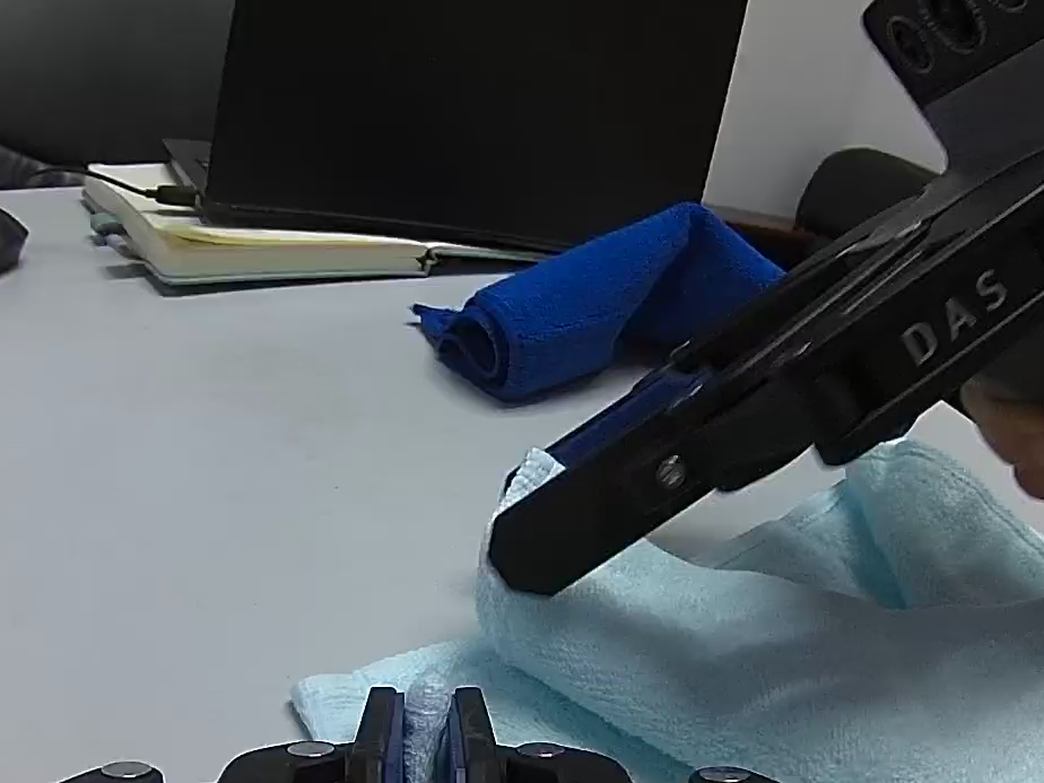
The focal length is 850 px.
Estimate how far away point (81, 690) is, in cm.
17.2
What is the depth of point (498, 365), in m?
0.320
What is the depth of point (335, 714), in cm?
17.2
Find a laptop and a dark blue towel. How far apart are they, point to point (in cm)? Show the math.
Laptop: pixel (472, 45), depth ≈ 39.5 cm
Dark blue towel: pixel (654, 280), depth ≈ 33.5 cm
Offset in the image plane ≈ 16.2 cm
Depth offset = 39.5 - 33.5 = 6.0 cm
Straight-line distance = sqrt(offset in the image plane^2 + depth offset^2) = sqrt(16.2^2 + 6.0^2) = 17.3 cm
